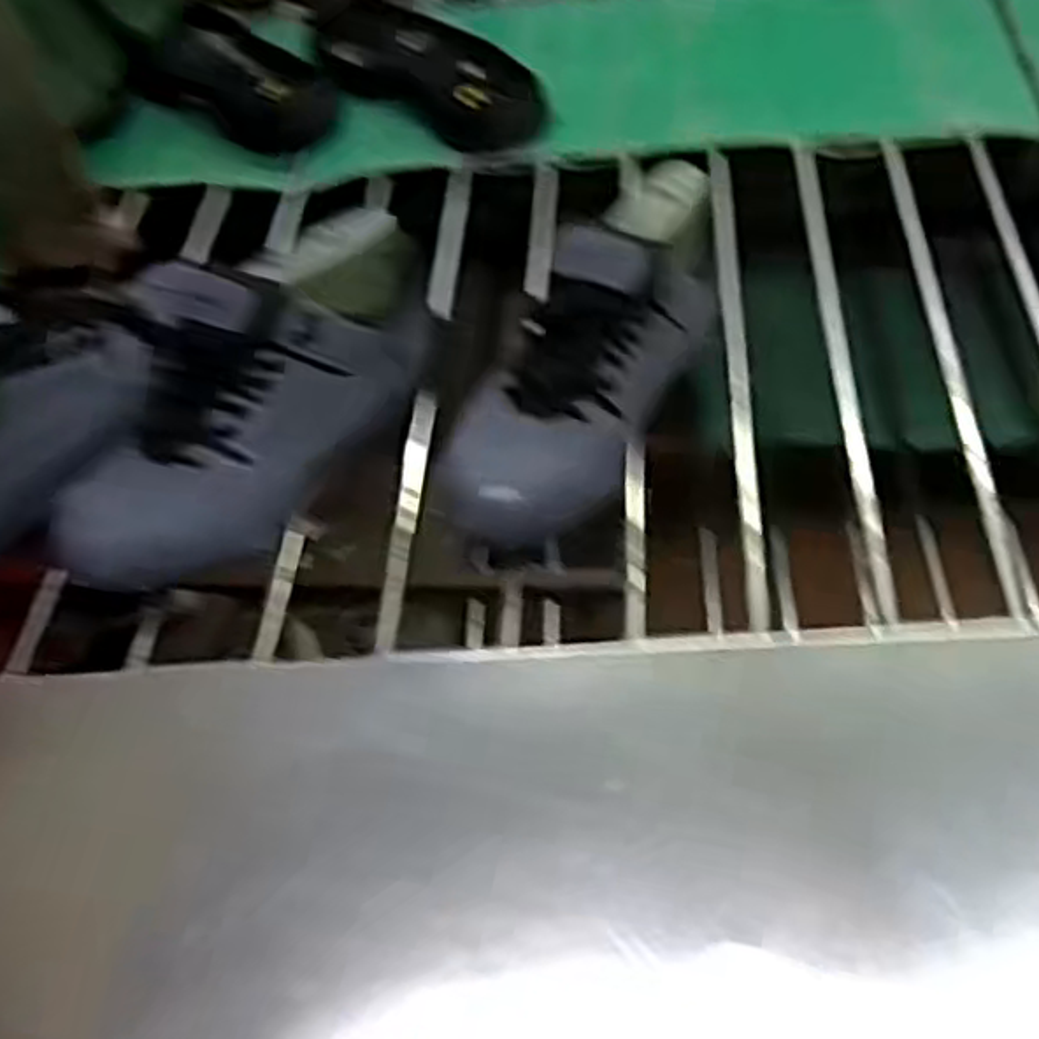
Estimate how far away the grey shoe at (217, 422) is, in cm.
66.1
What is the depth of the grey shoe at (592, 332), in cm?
66.4
